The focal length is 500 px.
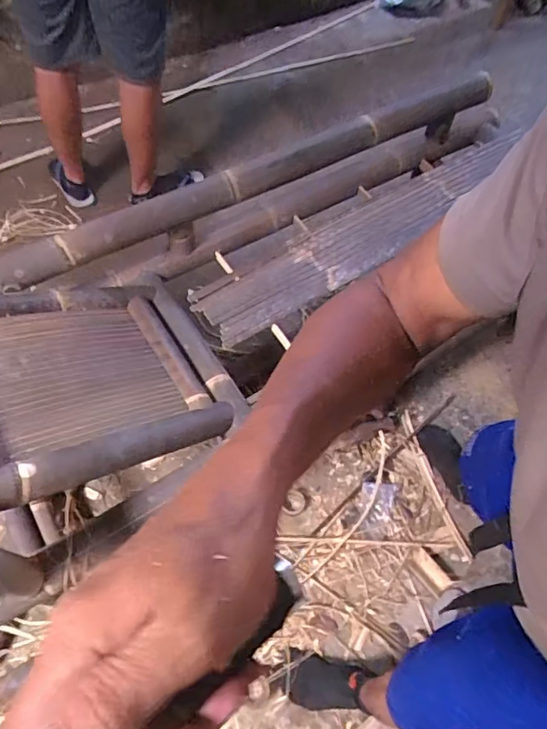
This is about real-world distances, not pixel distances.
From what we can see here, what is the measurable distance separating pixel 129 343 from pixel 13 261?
0.27 metres

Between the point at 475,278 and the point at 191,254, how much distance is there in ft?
3.26

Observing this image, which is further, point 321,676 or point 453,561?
point 453,561

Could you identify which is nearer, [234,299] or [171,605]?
[171,605]

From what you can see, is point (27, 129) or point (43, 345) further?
point (27, 129)

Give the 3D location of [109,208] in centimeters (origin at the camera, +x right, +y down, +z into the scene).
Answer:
(-55.4, -52.7, 170.2)

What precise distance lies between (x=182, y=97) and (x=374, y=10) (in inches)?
34.55

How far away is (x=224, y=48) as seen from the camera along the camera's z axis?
2138mm

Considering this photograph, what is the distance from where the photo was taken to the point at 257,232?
1.29 metres

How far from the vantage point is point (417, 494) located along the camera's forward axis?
52.24 inches

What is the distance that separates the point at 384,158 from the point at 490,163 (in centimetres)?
28.6

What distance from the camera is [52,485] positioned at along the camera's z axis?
0.78 meters

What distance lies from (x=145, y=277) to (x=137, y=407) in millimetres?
359

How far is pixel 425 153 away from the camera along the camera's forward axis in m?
1.40

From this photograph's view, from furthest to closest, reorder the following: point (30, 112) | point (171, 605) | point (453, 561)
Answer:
point (30, 112) → point (453, 561) → point (171, 605)

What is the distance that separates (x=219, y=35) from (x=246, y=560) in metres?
2.53

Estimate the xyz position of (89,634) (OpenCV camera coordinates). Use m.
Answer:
(-0.062, 0.091, 0.169)

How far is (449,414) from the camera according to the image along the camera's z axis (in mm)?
1430

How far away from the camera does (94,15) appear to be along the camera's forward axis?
1296 mm

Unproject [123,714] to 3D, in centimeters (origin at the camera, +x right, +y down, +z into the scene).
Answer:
(-4.6, 10.7, 15.3)

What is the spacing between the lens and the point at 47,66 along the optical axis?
4.493 ft

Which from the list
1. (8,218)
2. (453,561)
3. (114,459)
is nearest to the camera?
(114,459)

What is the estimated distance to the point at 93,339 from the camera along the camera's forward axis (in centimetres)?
100.6
